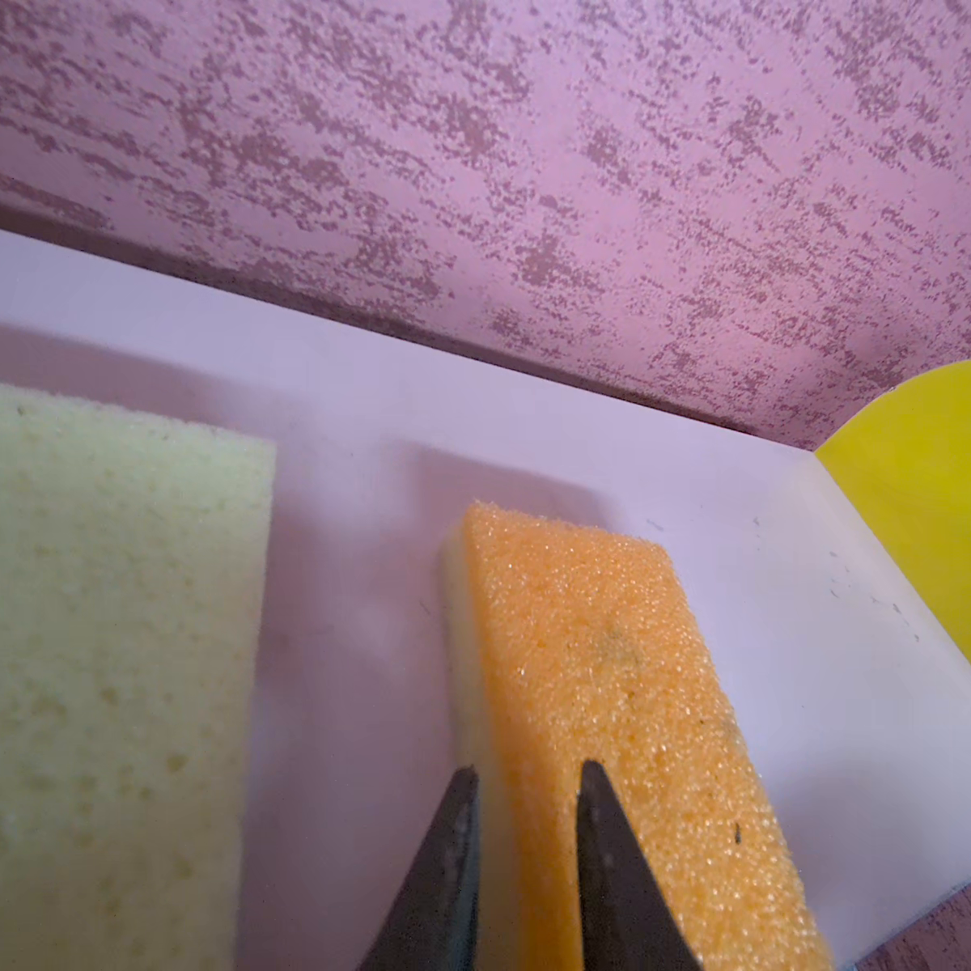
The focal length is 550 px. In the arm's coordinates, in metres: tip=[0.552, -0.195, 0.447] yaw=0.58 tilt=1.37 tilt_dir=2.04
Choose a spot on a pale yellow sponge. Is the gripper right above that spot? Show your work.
Pale yellow sponge: pixel (10, 629)
Going straight down, the gripper lands at: (521, 797)
Offset right in the image ≈ -0.080 m
Offset up in the image ≈ 0.005 m
Image right, in the arm's axes = (cos(yaw), sin(yaw)) = (cos(0.58), sin(0.58)) = (0.836, 0.548)
Image up, in the arm's axes = (-sin(yaw), cos(yaw)) = (-0.548, 0.836)
Move = offset right * image right + offset up * image up = -0.080 * (0.836, 0.548) + 0.005 * (-0.548, 0.836) = (-0.070, -0.040) m
Goal = tip + move = (0.552, -0.195) + (-0.070, -0.040) = (0.482, -0.235) m
Distance to move = sqrt((-0.070)^2 + (-0.040)^2) = 0.081 m
Lined up (within 0.02 m)? 0.081 >= 0.02, so no
